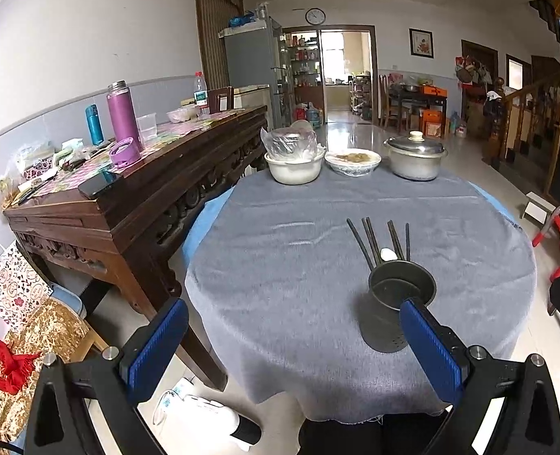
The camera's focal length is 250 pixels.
Q1. how far away is the plastic bag seen at column 289, row 144 from the lidded metal pot seen at column 415, row 156
(Unit: millimetres)
A1. 382

Q2. how far away is the point at column 301, row 385 from the cluttered wooden sideboard seen at column 123, row 201
(Unit: millimetres)
A2. 415

Q3. how far away is the grey cloth seen at column 293, row 266 from the point at column 275, row 373
(Unit: millimetres)
A3. 199

Q4. how far away is the point at column 452, row 125 from the point at column 228, row 281
(Unit: millimetres)
A4. 5138

